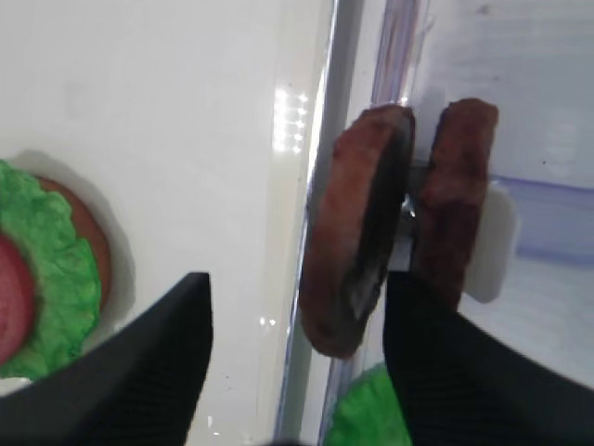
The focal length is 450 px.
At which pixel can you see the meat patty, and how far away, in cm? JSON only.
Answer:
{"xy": [358, 233], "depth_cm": 11.7}

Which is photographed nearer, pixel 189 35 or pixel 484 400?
pixel 484 400

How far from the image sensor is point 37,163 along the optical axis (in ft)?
0.780

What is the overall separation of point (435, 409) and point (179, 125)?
0.569ft

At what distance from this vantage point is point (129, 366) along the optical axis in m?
0.074

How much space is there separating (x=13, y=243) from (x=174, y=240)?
3.14 inches

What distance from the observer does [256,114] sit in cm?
20.8

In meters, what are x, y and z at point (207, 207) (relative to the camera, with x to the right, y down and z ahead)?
(-0.046, -0.001, 0.224)

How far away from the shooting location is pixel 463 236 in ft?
0.381

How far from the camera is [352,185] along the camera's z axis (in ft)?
0.389

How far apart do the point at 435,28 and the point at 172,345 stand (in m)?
0.161

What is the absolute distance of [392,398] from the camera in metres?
0.212

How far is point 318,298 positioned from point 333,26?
12.3 centimetres

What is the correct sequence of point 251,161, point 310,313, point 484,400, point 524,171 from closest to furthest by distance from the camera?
point 484,400 < point 310,313 < point 524,171 < point 251,161

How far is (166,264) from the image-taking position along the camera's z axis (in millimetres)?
236

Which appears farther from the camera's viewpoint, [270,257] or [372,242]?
[270,257]

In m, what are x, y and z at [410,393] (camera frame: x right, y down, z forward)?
(0.024, 0.041, 0.101)

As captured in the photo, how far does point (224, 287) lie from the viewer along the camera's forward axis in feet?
0.764
